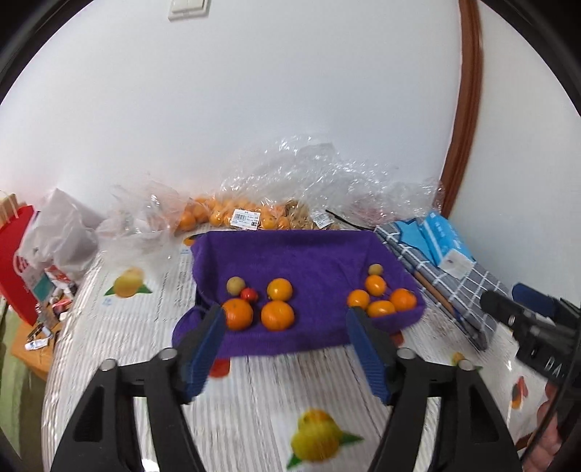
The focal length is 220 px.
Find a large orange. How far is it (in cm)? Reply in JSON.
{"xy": [277, 315], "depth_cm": 26.1}
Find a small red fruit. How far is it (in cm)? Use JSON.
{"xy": [249, 294], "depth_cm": 29.1}
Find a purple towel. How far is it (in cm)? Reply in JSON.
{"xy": [323, 264], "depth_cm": 38.8}
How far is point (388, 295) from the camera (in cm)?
33.6
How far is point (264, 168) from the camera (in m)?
0.474
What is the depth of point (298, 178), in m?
0.489
